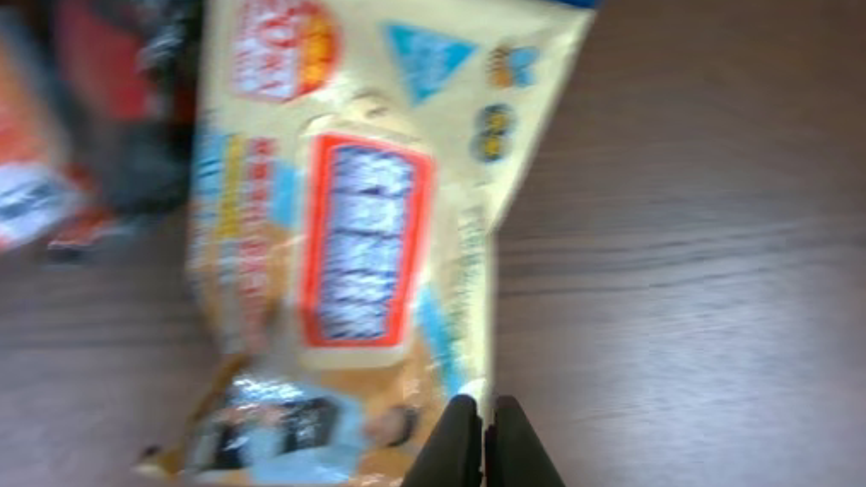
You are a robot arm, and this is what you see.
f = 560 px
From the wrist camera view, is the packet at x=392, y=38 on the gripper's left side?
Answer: yes
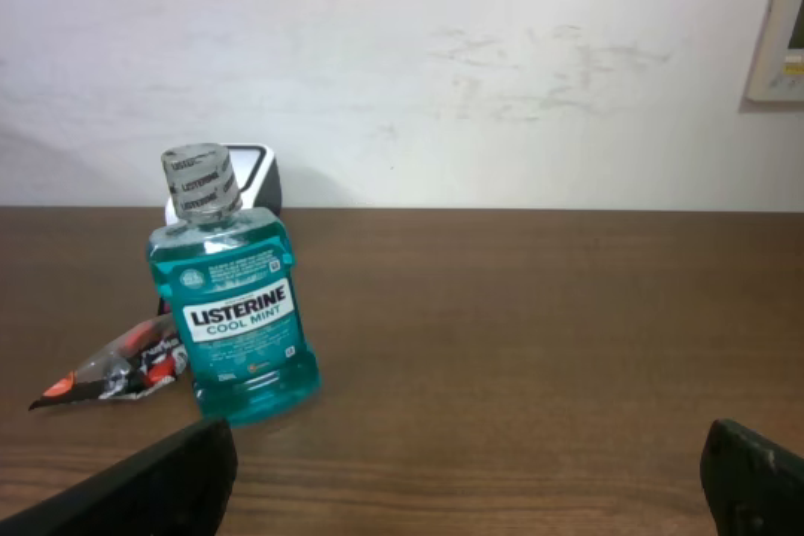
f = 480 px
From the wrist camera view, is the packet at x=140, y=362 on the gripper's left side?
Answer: yes
